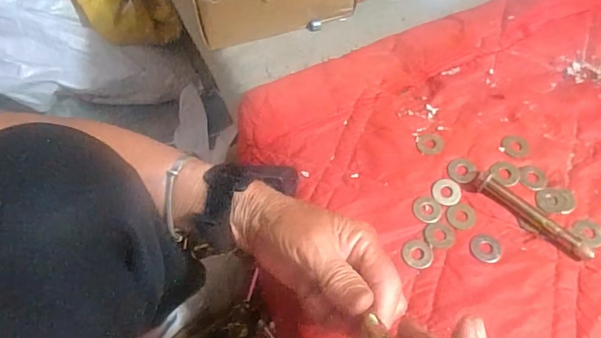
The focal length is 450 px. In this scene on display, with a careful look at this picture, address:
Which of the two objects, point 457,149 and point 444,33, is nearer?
point 457,149

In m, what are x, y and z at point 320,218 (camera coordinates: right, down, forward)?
(0.013, 0.033, 0.295)

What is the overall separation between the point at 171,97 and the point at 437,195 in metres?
0.735

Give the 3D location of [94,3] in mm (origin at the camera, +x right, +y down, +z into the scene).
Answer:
(-417, -335, 907)

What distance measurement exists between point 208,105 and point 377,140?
64.3 cm

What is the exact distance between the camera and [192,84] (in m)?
0.981

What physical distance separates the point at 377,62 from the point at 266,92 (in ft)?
0.399

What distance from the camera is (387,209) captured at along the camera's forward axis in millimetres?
388

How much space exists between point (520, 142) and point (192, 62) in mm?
776

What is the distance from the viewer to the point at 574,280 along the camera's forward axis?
1.154ft

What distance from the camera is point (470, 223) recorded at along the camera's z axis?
1.243 ft

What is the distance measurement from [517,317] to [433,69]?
0.809ft

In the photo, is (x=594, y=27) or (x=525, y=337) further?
(x=594, y=27)

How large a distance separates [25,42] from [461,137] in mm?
878

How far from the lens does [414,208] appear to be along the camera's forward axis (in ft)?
1.272

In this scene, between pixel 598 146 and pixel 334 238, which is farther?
pixel 598 146

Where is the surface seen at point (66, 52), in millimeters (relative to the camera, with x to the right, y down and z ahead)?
(-473, -235, 906)

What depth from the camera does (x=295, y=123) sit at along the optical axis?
1.447 ft

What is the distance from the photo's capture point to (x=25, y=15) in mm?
882

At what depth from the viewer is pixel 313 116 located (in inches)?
17.54

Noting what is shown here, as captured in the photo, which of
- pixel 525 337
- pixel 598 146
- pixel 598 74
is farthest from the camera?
pixel 598 74

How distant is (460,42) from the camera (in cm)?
47.1

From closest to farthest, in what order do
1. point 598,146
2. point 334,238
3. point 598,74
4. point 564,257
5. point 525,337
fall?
point 334,238 → point 525,337 → point 564,257 → point 598,146 → point 598,74
